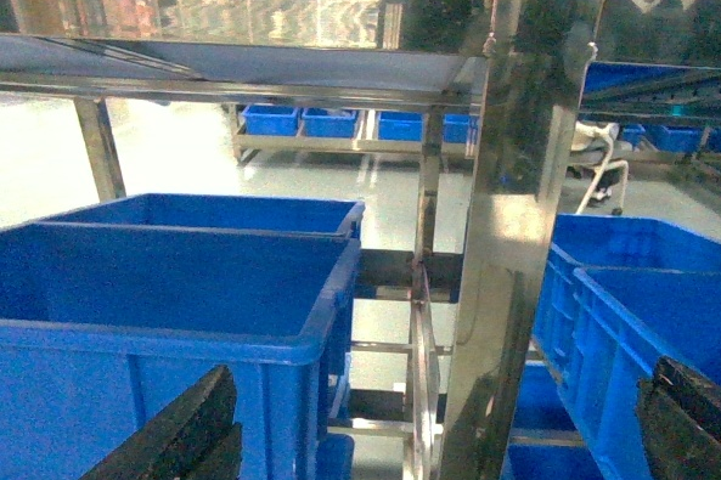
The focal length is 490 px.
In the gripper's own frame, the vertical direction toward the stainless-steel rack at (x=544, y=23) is up.
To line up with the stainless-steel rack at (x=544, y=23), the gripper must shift right.
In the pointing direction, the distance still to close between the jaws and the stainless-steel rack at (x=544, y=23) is 112 mm.
